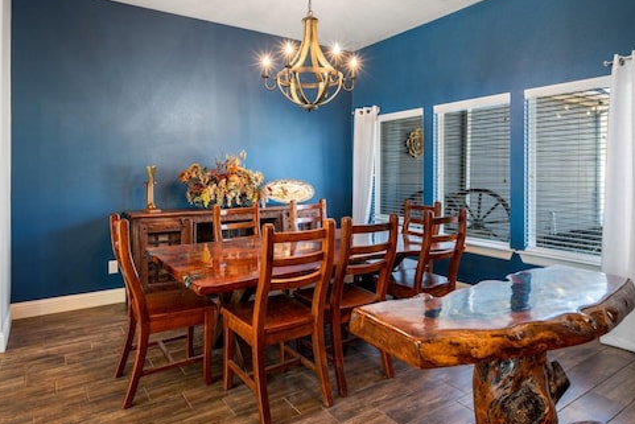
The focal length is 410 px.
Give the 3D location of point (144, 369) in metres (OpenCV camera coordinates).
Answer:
(-1.05, 0.94, 2.49)

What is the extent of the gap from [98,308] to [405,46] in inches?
169

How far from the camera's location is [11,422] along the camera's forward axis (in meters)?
2.05

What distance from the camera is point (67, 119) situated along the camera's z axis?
3630 mm

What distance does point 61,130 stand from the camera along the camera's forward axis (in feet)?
11.8

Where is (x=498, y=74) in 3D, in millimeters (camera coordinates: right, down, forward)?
(1716, -1316, 3863)

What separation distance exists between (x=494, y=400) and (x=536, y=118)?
9.40ft

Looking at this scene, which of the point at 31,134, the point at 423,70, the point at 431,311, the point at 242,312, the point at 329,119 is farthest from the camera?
the point at 329,119

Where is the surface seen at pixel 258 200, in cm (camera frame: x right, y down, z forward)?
(-62, -13, 416)

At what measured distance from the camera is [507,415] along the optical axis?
160cm

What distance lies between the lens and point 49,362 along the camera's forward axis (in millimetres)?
2698

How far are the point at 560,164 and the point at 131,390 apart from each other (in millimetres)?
3629

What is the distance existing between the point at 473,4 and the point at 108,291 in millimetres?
4546

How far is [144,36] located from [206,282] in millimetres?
3116

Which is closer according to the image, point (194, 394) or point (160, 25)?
point (194, 394)

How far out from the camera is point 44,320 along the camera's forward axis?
11.4ft

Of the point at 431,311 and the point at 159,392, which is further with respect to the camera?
the point at 159,392

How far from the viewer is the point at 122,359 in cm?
249

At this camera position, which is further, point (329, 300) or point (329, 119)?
point (329, 119)

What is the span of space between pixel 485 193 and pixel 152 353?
3.31 meters

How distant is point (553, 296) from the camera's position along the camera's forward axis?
5.59 ft

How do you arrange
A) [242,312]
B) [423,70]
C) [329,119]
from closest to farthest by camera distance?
[242,312]
[423,70]
[329,119]

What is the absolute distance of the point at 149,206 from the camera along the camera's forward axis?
3826mm
